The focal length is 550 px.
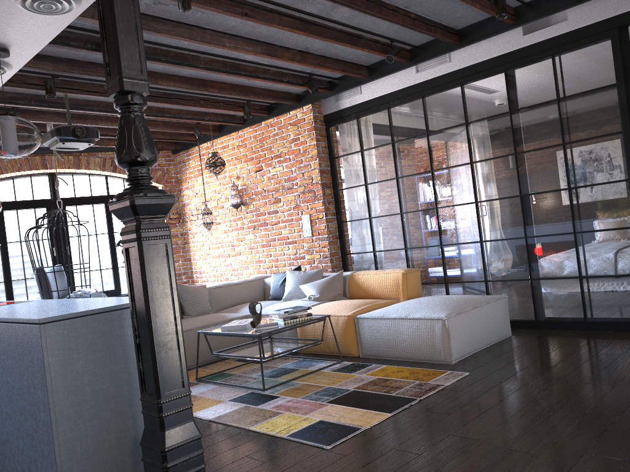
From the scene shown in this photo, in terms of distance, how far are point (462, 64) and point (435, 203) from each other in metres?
1.33

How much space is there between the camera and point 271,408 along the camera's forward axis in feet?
11.1

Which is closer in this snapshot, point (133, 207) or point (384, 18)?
point (133, 207)

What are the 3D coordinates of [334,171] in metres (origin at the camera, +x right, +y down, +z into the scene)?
(0.23, -0.79, 6.33)

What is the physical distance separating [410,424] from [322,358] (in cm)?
173

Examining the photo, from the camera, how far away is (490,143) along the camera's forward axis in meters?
5.00

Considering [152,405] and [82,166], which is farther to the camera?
[82,166]

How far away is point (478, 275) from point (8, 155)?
3.99 m

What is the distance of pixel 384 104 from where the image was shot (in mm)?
5754

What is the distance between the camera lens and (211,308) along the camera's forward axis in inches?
237

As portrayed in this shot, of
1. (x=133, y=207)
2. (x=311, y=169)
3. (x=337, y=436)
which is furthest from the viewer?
(x=311, y=169)

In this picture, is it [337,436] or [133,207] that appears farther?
[337,436]

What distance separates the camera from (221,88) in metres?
5.50

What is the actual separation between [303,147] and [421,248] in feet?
6.07

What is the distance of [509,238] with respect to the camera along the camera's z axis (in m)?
4.95

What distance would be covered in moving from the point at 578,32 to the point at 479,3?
3.15ft

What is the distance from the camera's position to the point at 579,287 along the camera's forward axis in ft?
15.0

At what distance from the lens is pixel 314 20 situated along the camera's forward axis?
4273 mm

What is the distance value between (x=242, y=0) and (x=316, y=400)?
273 cm

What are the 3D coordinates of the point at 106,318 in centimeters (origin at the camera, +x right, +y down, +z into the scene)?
(-88, 34, 231)

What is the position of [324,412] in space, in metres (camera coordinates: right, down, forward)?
(0.06, 1.01, 3.20)

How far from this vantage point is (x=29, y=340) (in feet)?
7.25

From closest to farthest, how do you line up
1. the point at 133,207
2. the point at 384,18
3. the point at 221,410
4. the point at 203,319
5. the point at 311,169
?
1. the point at 133,207
2. the point at 221,410
3. the point at 384,18
4. the point at 203,319
5. the point at 311,169
